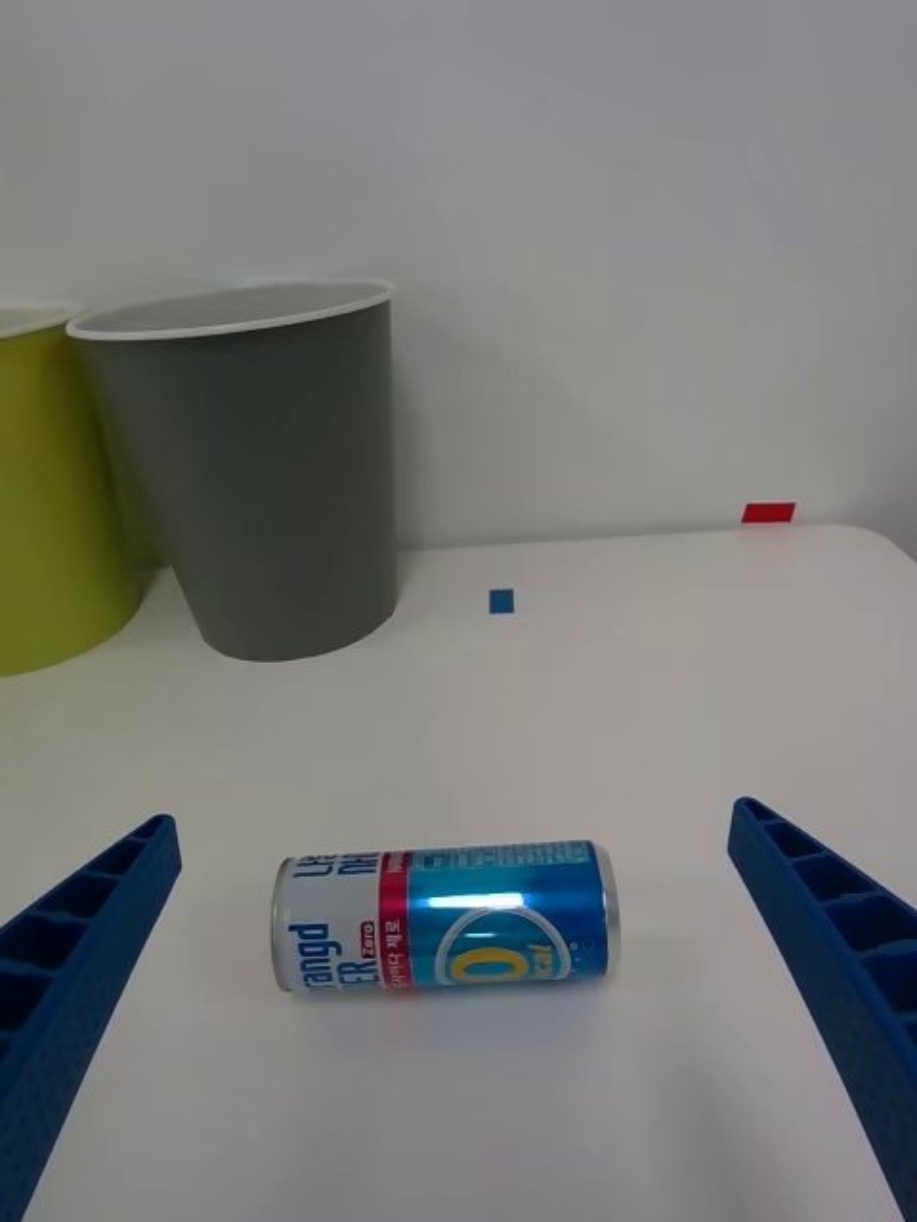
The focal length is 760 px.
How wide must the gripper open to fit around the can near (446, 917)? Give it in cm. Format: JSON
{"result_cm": 5.1}
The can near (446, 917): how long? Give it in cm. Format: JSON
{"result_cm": 13.3}
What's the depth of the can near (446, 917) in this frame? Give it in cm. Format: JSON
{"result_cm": 28.6}
